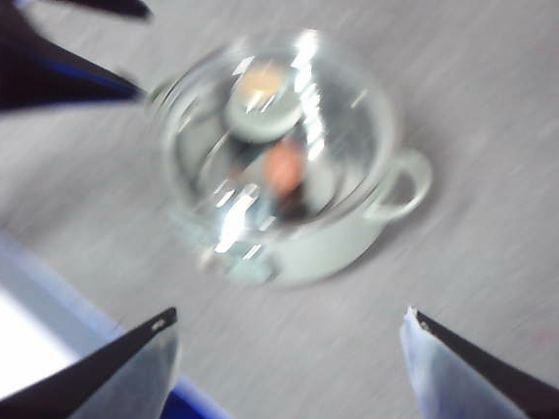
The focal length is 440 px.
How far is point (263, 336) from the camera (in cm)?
47.5
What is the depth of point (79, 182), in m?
0.591
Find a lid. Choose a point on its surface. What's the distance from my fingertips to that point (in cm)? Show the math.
Where the fingertips would meet: at (292, 318), depth: about 13.4 cm
Lid: at (281, 129), depth: about 38.4 cm
Forward = object depth - fingertip depth = 38.4 - 13.4 = 25.0 cm
Right of the fingertips: about -1.0 cm
Down from the fingertips: about -11.6 cm
Total distance = sqrt(forward^2 + right^2 + down^2) = sqrt(25.0^2 + (-1.0)^2 + (-11.6)^2) = 27.6 cm
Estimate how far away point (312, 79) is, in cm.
46.3
